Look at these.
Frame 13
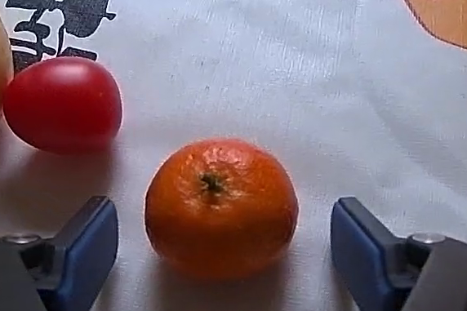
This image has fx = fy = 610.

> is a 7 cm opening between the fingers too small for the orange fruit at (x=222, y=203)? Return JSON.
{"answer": false}
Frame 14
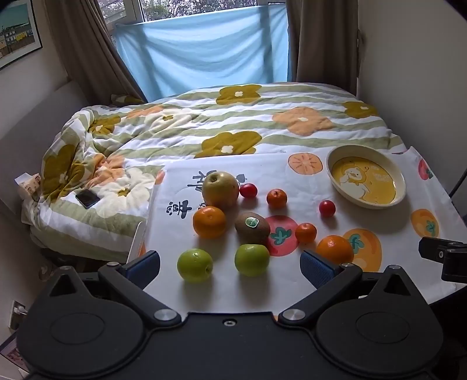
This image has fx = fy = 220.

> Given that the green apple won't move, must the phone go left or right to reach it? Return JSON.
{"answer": "right"}
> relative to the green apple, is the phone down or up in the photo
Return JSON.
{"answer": "up"}
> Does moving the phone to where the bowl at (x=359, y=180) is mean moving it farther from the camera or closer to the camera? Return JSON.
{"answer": "closer"}
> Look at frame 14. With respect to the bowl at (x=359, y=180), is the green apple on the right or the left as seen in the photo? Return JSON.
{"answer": "left"}
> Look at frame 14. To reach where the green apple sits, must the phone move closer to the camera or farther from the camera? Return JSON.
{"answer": "closer"}
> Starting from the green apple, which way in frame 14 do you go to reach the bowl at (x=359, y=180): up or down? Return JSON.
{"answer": "up"}
